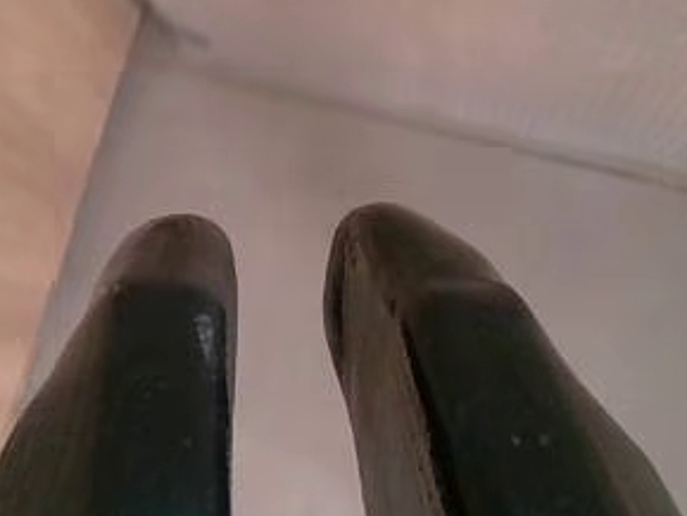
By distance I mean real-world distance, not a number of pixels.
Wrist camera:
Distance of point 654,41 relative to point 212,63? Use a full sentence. The distance separating point 212,63 and point 654,41 is roughly 0.346 meters.
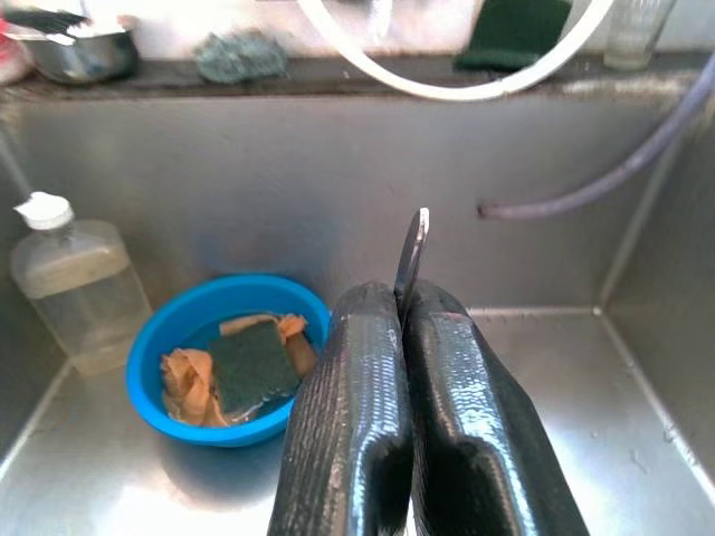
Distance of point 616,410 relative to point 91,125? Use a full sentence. The distance separating point 91,125 and point 616,410 is roughly 0.476 meters.
